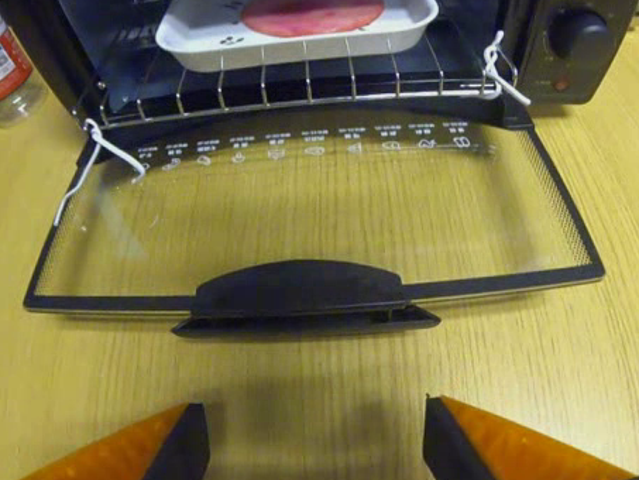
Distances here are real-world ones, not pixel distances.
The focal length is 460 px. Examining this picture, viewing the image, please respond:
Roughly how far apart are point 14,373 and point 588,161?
39.1 centimetres

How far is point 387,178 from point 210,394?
0.554 ft

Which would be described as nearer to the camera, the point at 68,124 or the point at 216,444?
the point at 216,444

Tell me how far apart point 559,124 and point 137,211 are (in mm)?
299

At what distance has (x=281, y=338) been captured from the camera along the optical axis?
0.213 metres

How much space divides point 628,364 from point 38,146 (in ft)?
1.455

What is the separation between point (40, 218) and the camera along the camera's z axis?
0.881 ft

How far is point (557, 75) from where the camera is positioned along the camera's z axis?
229mm

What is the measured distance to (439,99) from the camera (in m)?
0.249

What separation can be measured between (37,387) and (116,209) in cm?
13.3

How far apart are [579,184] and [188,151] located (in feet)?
0.850

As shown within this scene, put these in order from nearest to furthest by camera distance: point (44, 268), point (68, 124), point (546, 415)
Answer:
point (546, 415) → point (44, 268) → point (68, 124)

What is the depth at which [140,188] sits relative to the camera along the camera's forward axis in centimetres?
27.1

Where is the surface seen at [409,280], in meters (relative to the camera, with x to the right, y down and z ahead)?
(0.045, 0.023, 0.225)

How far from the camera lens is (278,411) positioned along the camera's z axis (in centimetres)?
19.1

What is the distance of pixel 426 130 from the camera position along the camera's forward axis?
0.285 m

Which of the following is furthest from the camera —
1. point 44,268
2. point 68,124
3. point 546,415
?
point 68,124

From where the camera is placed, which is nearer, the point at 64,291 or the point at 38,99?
the point at 64,291

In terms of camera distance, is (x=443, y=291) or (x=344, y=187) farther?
(x=344, y=187)

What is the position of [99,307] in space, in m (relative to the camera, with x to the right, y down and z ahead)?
(-0.107, 0.039, 0.201)

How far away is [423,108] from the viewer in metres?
0.256

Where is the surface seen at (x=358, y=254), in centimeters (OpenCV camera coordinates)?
(2.0, 0.9, 23.6)

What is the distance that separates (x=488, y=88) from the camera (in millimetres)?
229
